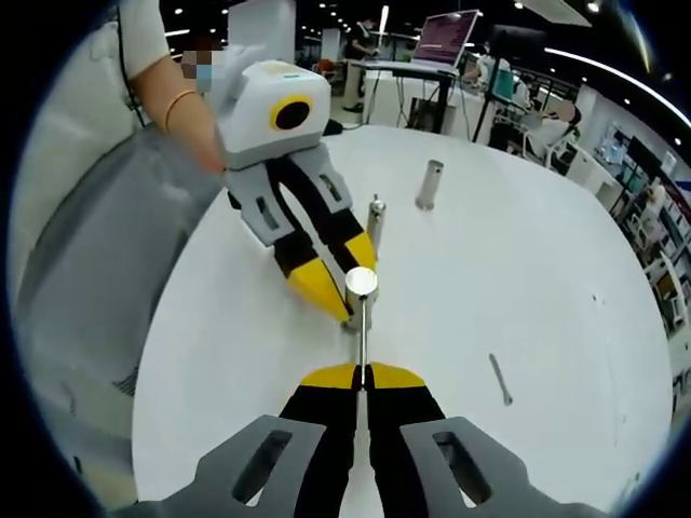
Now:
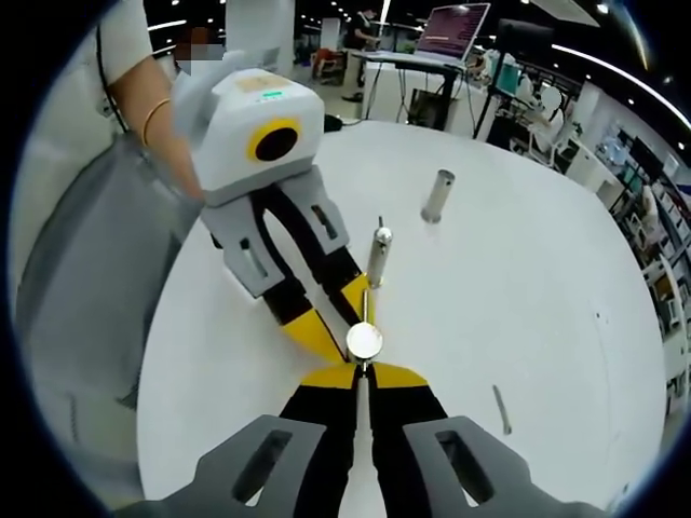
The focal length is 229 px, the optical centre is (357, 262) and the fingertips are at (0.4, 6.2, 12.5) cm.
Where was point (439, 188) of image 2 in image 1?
[430, 176]
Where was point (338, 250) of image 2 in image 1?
[342, 211]
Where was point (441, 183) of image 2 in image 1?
[431, 172]
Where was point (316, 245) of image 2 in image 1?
[323, 205]
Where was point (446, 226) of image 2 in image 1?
[439, 214]
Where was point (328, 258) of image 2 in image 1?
[334, 216]
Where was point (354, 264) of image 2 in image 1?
[357, 223]
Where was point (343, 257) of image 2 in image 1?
[347, 216]
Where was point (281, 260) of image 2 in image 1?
[291, 216]
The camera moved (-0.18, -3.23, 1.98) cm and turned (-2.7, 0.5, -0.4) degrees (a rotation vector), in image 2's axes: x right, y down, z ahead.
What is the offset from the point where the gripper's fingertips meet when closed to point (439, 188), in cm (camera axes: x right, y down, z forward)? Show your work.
Same point in image 1: (430, 176)
Lens distortion: small
Without the rotation = (430, 176) rotated by (2.7, -0.5, 0.4) degrees = (430, 164)
Parallax in y = 164 - 188 = -24 px
Pixels from centre = 164 - 262 = -98 px
Depth = (focal length * move down - pixels from centre * move ahead) / parallax = (229 * (-3.23) - (-98) * 1.98) / (-24) = (-739.67 - (-194.04)) / (-24) = -545.63 / (-24) = 22.7 cm
Right of the camera ≈ 8.9 cm
Down from the camera ≈ -8.1 cm
Offset = (right, down, depth) - fingertips = (8.9, -8.1, 22.7) - (0.4, 6.2, 12.5) = (8.5, -14.3, 10.2) cm
Would the fingertips close on that exact spot? no
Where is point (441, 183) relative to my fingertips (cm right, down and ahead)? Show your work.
Same point in image 1: (431, 172)
Lens distortion: too large to triangulate
Depth ≈ 22.0 cm
Right of the camera ≈ 8.8 cm
Down from the camera ≈ -8.3 cm
Offset = (right, down, depth) - fingertips = (8.8, -8.3, 22.0) - (0.4, 6.2, 12.5) = (8.4, -14.5, 9.5) cm
Would the fingertips close on that exact spot? no
